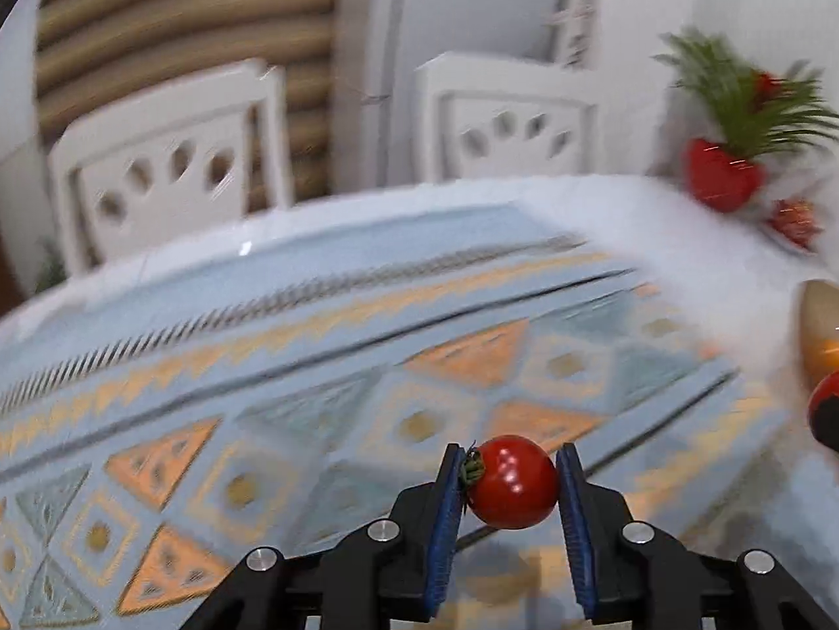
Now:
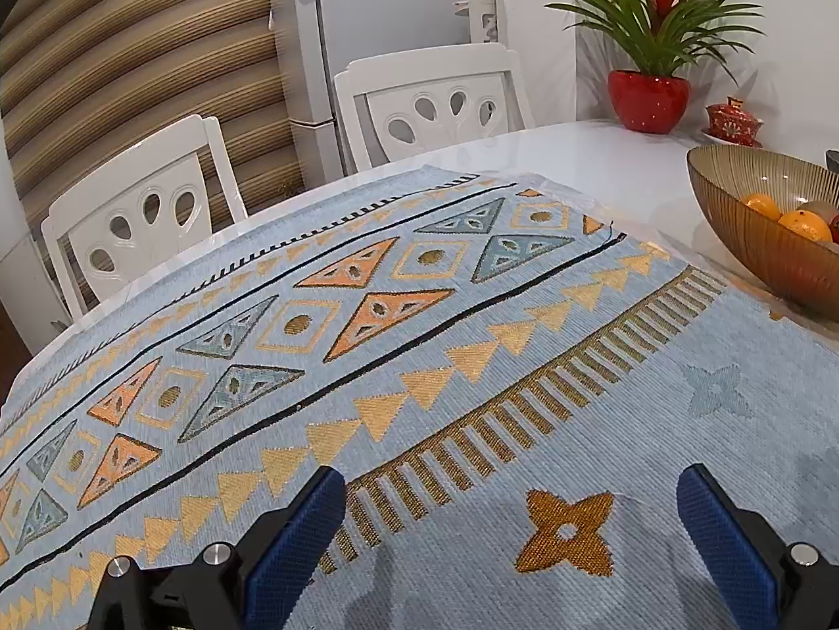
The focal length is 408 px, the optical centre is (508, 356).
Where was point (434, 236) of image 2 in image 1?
[565, 331]
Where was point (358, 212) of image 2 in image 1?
[455, 258]
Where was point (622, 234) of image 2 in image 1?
[737, 368]
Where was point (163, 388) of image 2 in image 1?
[230, 472]
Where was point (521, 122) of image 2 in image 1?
[589, 162]
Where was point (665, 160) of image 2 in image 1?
[737, 253]
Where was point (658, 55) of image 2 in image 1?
[744, 138]
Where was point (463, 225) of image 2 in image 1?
[591, 322]
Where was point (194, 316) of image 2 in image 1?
[262, 361]
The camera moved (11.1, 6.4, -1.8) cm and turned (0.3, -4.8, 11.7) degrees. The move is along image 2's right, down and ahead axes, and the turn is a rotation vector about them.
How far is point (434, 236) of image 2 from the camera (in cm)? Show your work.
In image 1: (565, 331)
Lens distortion: small
With the camera's turn undone = (565, 331) rotated by (-0.3, 4.8, -11.7) degrees = (594, 318)
Shift in x = 594 - 434 = 160 px
Pixels from centre = 594 - 508 = 86 px
Depth = (focal length * move right - pixels from centre * move ahead) / shift = (408 * 11.1 - 86 * (-1.8)) / 160 = (4528.8 - (-154.8)) / 160 = 4683.6 / 160 = 29.3 cm
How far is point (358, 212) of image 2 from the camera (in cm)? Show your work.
In image 1: (455, 258)
Lens distortion: too large to triangulate
Estimated depth ~ 35.3 cm
